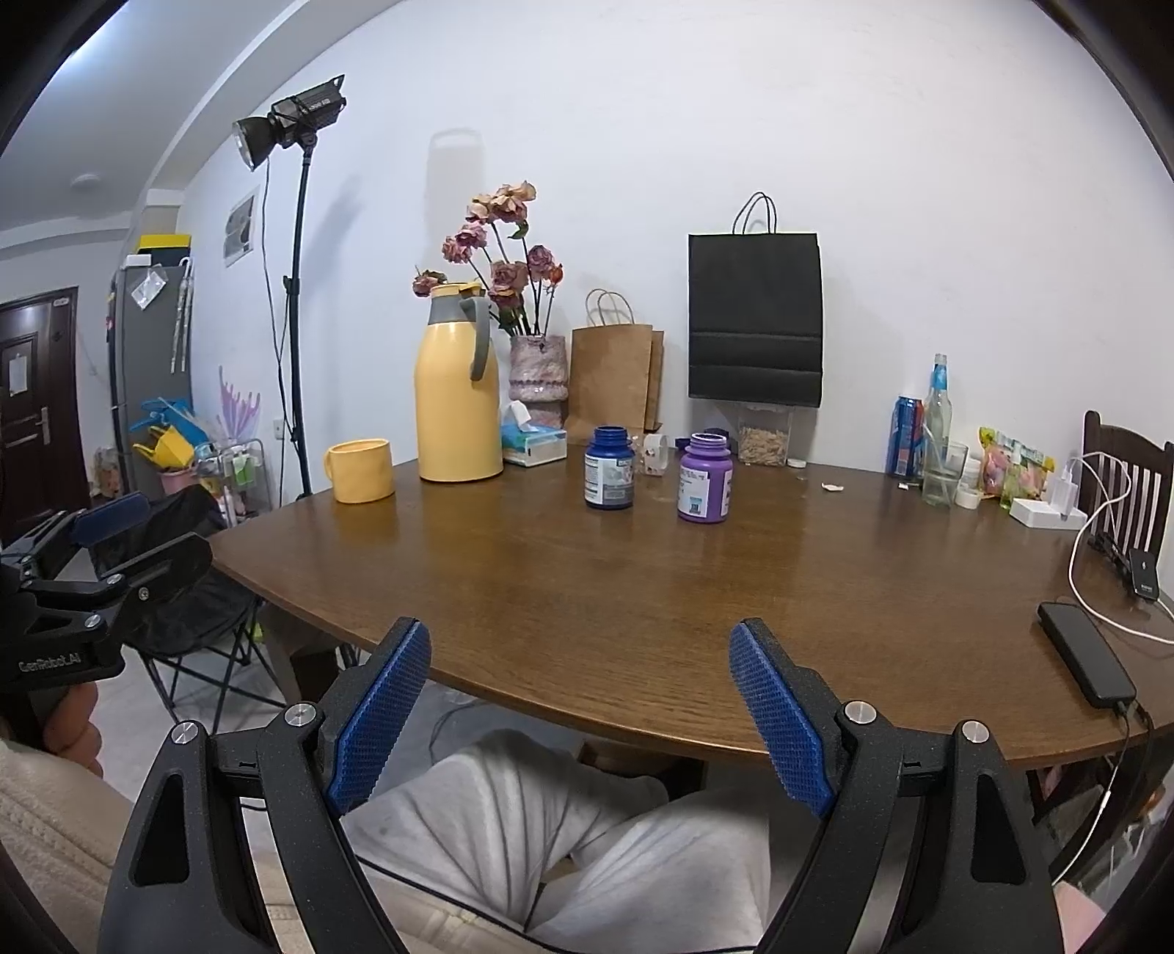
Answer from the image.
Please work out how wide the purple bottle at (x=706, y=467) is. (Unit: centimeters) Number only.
6.0

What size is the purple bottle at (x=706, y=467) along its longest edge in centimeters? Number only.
10.3

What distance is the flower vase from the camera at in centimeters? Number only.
91.9

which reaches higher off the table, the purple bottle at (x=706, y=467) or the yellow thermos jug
yellow thermos jug

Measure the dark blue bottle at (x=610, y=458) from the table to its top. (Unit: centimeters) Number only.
9.5

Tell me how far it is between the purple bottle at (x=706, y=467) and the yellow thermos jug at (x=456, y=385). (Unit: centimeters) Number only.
37.3

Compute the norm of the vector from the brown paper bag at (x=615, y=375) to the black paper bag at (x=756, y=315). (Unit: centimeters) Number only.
31.1

